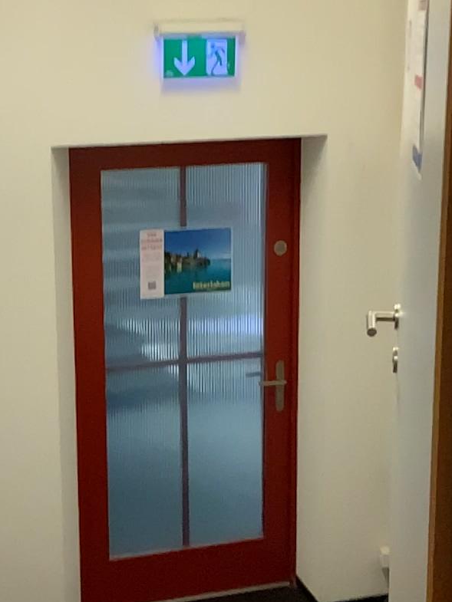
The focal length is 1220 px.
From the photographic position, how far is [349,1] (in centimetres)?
482

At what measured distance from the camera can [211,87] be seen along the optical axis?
4.72m

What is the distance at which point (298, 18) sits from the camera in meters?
4.77

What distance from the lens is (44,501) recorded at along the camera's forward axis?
4883 mm

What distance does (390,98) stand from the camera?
4.95m

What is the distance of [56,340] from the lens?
187 inches

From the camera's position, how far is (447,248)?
1.44 m

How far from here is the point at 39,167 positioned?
4576 millimetres
